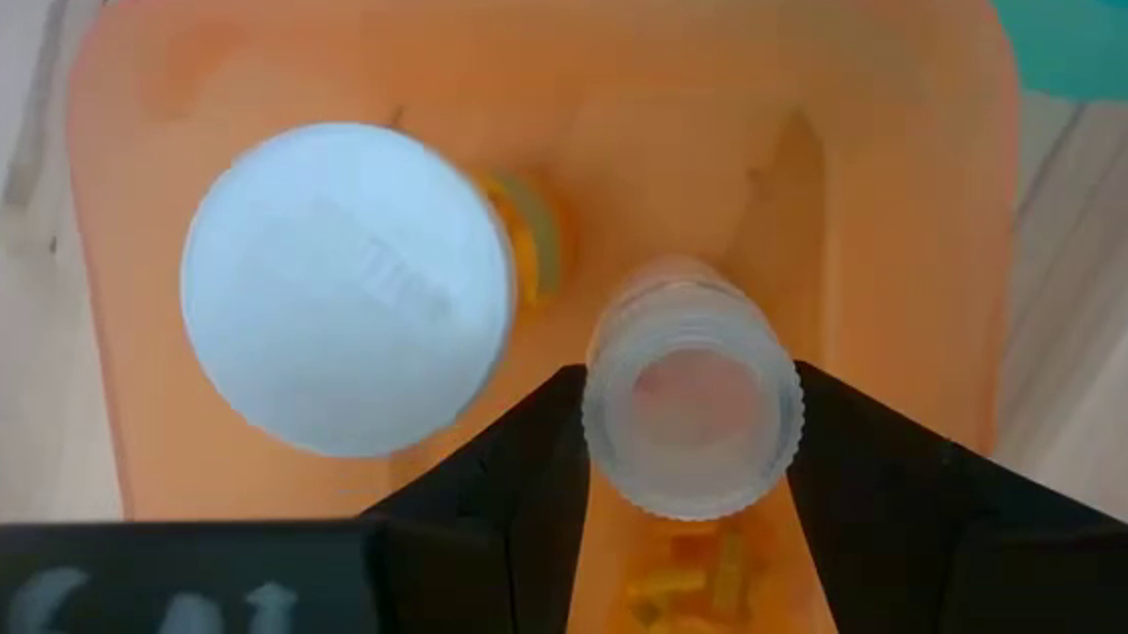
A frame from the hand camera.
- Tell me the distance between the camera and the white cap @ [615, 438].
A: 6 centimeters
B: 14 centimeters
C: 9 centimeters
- C
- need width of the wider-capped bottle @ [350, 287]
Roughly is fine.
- 4 centimeters
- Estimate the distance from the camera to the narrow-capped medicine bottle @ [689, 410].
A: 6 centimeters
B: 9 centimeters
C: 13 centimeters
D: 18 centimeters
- B
